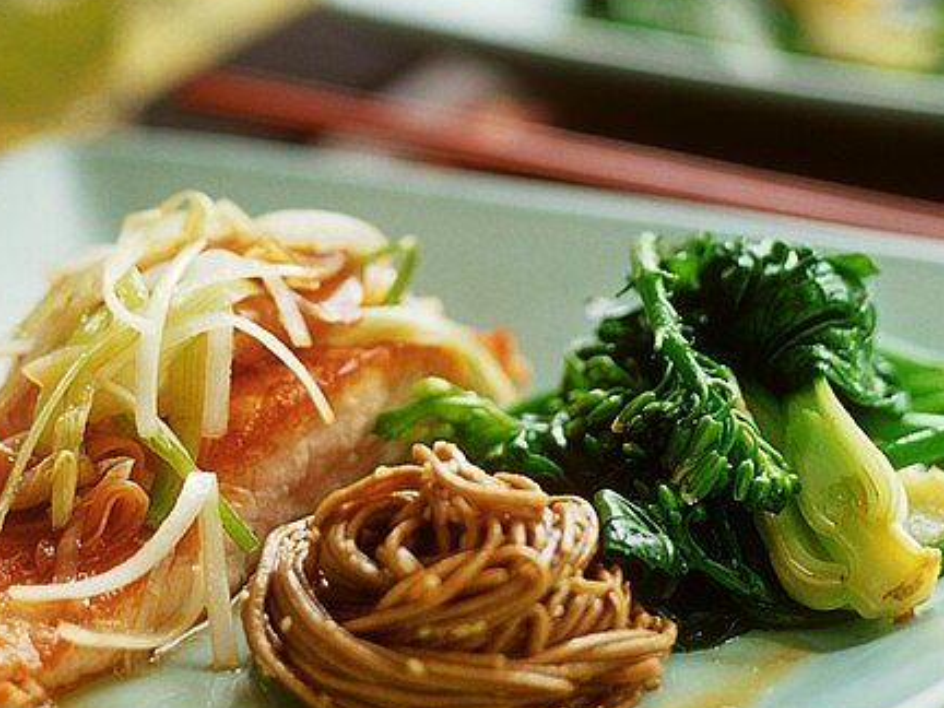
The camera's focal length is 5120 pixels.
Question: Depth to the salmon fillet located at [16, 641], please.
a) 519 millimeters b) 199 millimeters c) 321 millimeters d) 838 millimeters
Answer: d) 838 millimeters

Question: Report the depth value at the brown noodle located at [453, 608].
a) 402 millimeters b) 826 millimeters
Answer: b) 826 millimeters

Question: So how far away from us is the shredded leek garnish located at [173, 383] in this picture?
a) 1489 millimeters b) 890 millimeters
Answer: b) 890 millimeters

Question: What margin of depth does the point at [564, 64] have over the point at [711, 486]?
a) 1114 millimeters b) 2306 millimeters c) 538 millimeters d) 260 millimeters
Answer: d) 260 millimeters

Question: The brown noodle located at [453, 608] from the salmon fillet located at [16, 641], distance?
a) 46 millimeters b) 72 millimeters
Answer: b) 72 millimeters

